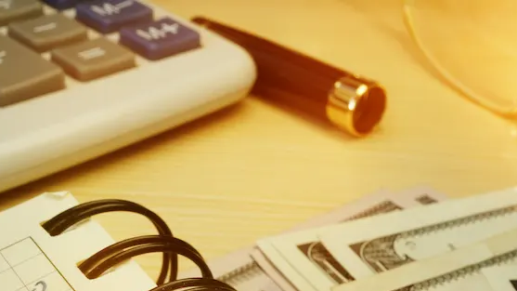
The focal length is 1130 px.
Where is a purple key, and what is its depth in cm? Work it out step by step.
Pixel: (160, 38)
Opposite edges: (121, 38), (199, 38)
Size in pixels = 199 - 121 = 78 px
Physical size ≈ 1.6 cm
Depth = focal length × physical size / size in pixels = 1130 × 1.6 / 78 = 23.2 cm
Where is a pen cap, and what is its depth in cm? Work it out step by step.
Pixel: (309, 83)
Opposite edges: (192, 19), (380, 120)
Size in pixels = √((380 - 192)² + (120 - 19)²) = 213 px
Physical size ≈ 4.4 cm
Depth = focal length × physical size / size in pixels = 1130 × 4.4 / 213 = 23.3 cm
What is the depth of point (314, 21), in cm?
27.9
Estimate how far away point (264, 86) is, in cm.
24.1
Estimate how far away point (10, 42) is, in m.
0.217
